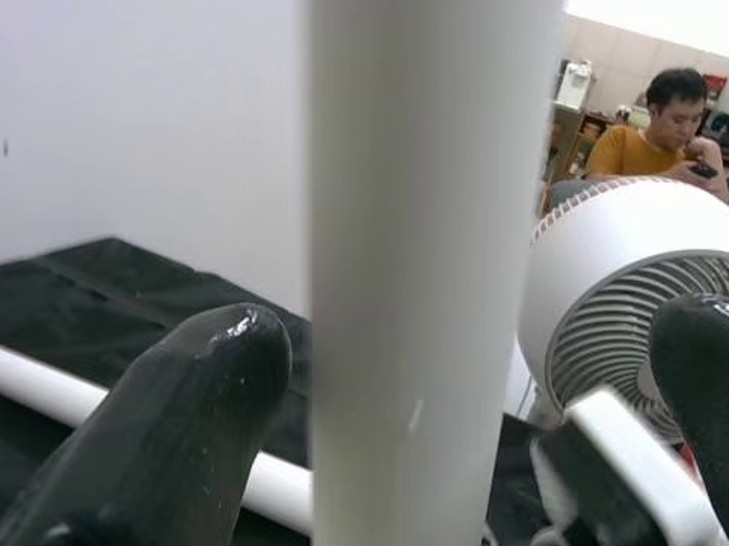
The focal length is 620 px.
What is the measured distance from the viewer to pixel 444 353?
0.276 feet

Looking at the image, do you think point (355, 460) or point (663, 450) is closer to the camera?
point (355, 460)

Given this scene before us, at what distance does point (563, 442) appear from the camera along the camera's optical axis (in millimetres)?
150

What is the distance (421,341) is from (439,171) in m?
0.02

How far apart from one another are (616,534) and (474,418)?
0.07 meters

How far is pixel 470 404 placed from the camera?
89mm

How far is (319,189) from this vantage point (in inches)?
3.15

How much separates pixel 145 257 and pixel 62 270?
9.6 cm

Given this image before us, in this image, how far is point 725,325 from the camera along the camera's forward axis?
0.08 metres

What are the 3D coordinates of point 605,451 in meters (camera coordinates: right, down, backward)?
(0.058, 0.043, -0.142)

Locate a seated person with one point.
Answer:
(657, 128)

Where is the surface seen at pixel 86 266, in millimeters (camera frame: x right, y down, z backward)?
(-285, -7, -654)

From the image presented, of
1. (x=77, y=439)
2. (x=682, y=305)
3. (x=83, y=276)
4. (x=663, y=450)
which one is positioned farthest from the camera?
(x=83, y=276)

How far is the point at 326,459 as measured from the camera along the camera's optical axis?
0.10 meters

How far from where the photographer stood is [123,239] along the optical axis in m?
0.67

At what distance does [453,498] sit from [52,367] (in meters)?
0.51

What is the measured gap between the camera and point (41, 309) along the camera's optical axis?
598 millimetres
